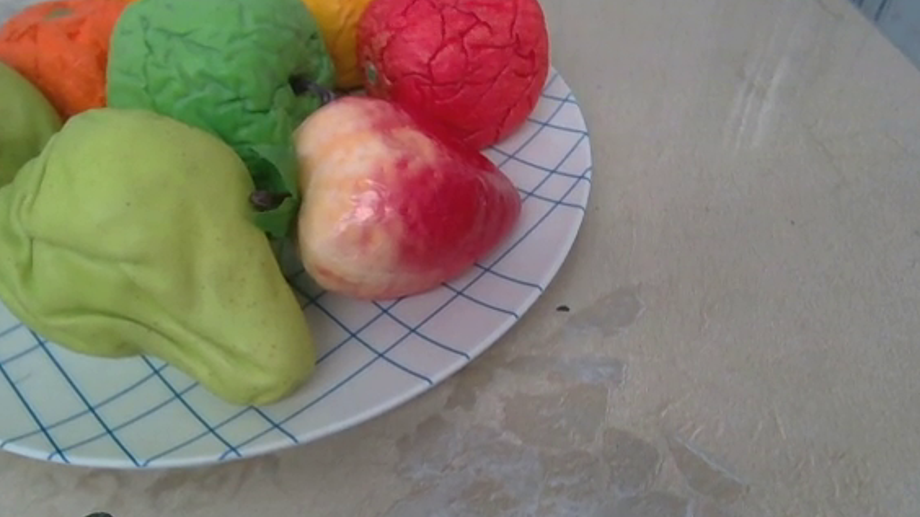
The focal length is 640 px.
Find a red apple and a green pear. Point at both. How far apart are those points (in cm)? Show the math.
Red apple: at (406, 206), depth ≈ 16.1 cm
Green pear: at (128, 250), depth ≈ 14.1 cm
Difference across the image ≈ 6.2 cm
Depth difference = 16.1 - 14.1 = 2.0 cm
Total distance = √(difference across the image² + depth difference²) = √(6.2² + 2.0²) = 6.5 cm
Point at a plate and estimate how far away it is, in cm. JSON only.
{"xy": [33, 398], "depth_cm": 17.8}
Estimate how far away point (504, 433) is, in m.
0.172
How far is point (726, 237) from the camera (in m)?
0.211
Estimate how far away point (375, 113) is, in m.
0.173
